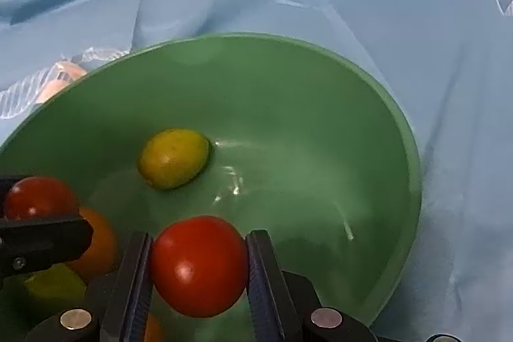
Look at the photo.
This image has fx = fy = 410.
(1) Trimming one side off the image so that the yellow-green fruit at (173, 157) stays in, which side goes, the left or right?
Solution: right
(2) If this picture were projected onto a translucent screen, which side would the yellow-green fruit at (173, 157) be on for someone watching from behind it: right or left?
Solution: right
